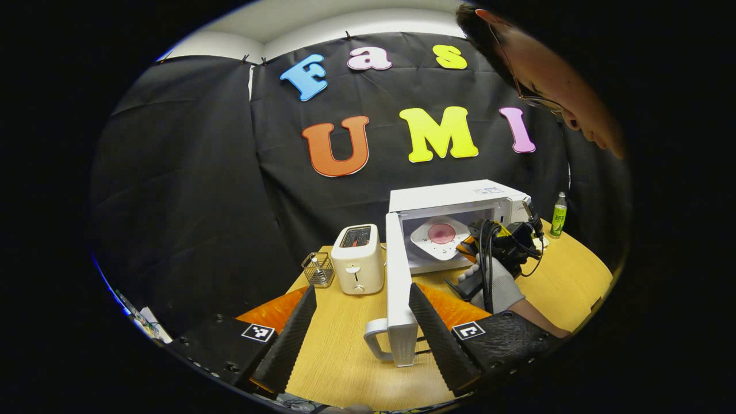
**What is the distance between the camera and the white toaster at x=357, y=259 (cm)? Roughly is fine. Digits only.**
43

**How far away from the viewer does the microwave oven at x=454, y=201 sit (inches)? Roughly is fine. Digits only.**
17

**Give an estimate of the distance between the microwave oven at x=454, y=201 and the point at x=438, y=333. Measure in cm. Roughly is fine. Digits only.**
41

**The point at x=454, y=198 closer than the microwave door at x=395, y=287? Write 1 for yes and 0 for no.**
0

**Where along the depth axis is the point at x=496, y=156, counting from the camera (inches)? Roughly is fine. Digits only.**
27

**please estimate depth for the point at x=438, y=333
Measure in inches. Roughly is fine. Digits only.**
3

